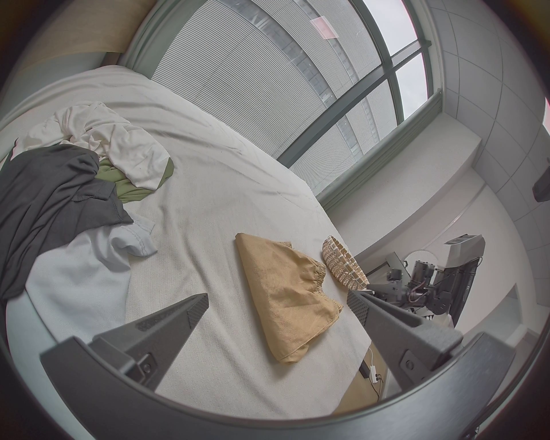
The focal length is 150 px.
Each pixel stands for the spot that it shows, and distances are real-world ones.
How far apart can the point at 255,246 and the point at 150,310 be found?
213mm

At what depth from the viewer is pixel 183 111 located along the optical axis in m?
0.530

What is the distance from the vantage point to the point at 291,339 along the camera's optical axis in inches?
7.73

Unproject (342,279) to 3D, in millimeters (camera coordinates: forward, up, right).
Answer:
(504, -223, 254)

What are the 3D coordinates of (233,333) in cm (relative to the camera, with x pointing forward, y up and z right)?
(18.9, -17.4, -6.2)

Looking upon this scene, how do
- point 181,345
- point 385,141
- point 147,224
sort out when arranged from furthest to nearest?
point 385,141, point 147,224, point 181,345

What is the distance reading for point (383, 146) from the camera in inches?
56.62

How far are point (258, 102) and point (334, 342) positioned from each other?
1.459 meters

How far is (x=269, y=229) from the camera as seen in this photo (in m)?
0.453

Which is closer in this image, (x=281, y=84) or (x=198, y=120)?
(x=198, y=120)

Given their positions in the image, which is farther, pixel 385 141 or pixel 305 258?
pixel 385 141

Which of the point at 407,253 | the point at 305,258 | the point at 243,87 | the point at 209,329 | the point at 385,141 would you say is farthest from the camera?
the point at 407,253

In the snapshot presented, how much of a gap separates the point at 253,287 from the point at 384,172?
2.269m

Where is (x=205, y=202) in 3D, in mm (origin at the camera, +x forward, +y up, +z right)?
(323, 40, -159)

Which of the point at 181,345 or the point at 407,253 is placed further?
the point at 407,253

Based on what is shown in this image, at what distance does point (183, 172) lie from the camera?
0.324 m

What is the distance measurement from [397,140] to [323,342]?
2.256 metres

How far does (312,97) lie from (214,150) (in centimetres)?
114.6

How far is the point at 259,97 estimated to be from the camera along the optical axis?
952mm

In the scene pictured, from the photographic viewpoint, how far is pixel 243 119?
3.414 feet

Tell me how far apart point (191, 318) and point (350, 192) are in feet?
7.217

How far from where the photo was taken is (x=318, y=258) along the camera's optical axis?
562 mm

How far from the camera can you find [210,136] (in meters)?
0.566
